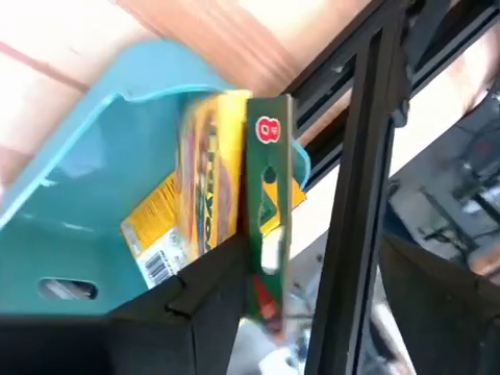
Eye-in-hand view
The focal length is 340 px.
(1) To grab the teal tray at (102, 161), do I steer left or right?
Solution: Left for the teal tray at (102, 161).
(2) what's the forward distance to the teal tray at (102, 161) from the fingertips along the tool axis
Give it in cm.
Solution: Close to 9 centimetres.
